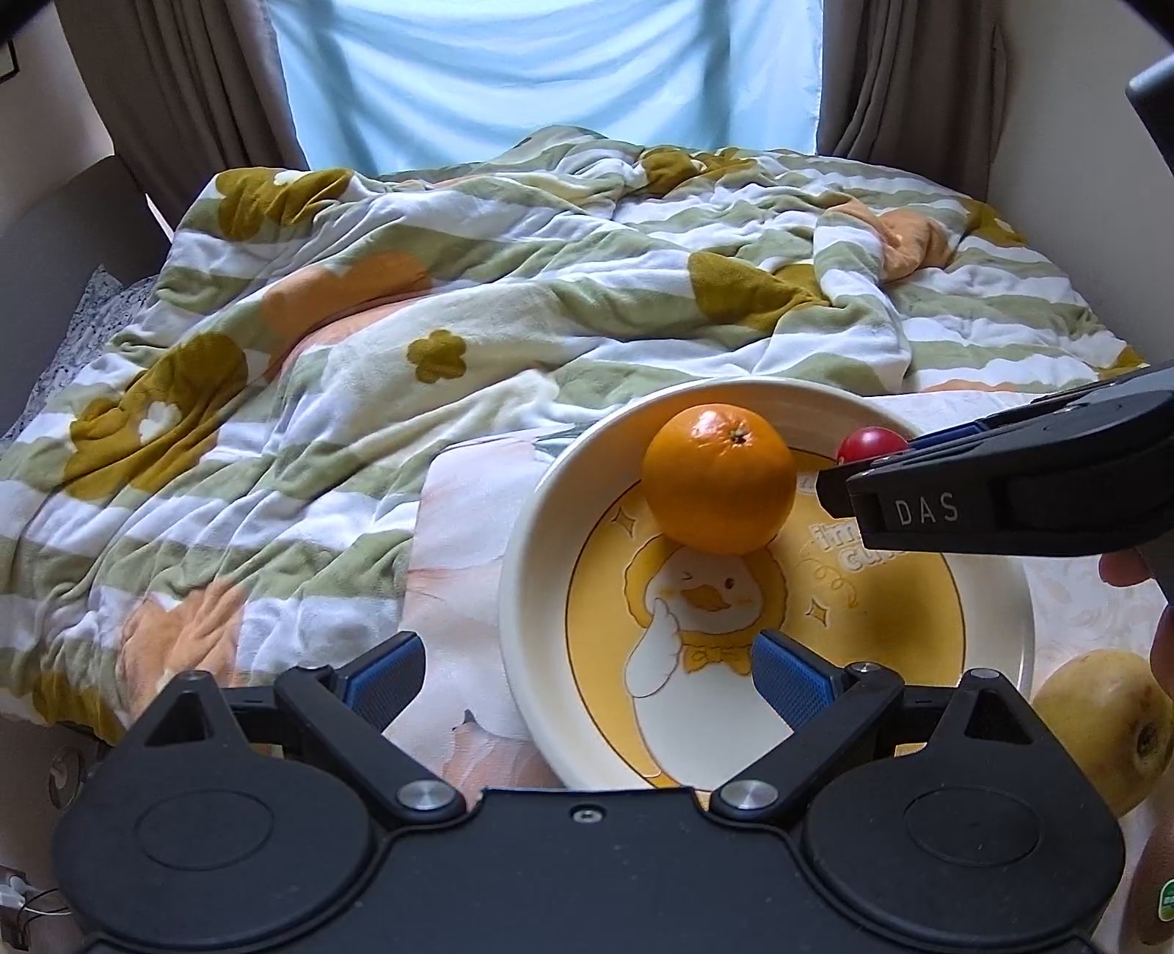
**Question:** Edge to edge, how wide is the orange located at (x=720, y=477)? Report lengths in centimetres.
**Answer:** Just about 5.8 centimetres.

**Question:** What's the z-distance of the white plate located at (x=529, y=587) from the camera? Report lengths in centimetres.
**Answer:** Close to 18.3 centimetres.

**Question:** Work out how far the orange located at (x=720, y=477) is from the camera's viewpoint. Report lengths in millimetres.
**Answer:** Estimated at 179 millimetres.

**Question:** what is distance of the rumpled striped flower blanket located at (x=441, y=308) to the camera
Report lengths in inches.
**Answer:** It's roughly 22.4 inches from the lens.

